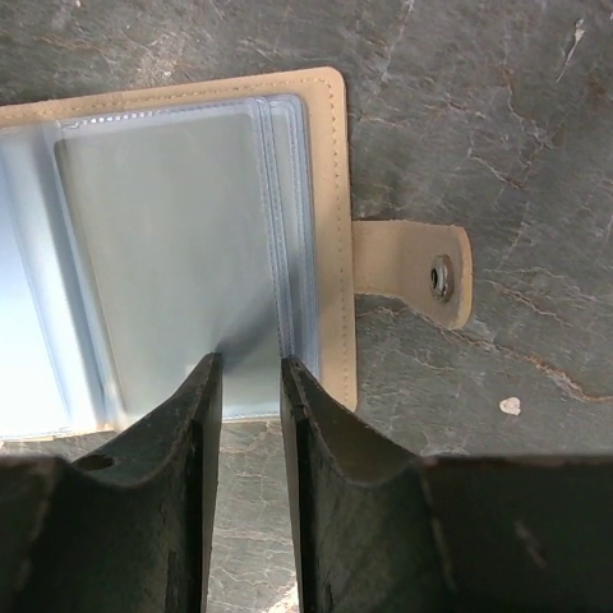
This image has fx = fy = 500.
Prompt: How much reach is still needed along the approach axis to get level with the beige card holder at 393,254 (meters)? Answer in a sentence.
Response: The gripper's remaining advance to be level with the beige card holder at 393,254 is 0.019 meters.

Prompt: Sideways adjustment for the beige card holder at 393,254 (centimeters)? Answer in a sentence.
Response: The lateral offset of the beige card holder at 393,254 from the gripper fingertips is 4.1 centimeters right.

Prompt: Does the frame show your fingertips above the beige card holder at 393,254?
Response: No.

